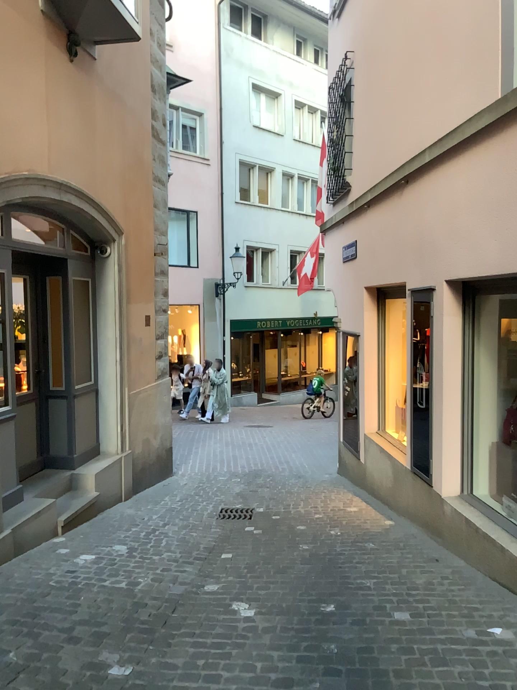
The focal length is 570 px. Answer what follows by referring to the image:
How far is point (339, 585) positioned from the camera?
3744mm

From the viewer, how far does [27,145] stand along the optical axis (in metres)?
4.36

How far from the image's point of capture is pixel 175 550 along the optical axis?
4.51m

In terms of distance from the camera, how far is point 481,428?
4.58 metres

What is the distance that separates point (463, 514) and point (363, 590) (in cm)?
107

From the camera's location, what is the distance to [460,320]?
4617mm

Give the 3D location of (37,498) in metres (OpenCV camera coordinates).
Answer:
(-1.85, 1.36, 4.82)

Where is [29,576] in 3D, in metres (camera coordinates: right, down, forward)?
(-1.53, 1.60, 3.83)

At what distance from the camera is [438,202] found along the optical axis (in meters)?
4.54

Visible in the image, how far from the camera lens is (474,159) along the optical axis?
397cm

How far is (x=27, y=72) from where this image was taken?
441 centimetres

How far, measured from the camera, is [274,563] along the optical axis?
13.8 ft

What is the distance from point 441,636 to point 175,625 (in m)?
1.43

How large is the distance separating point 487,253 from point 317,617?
2.51 meters

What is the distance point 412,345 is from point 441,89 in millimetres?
2074

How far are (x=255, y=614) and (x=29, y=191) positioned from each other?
3381mm

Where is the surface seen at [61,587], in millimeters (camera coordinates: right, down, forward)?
(-1256, 1606, 3672)
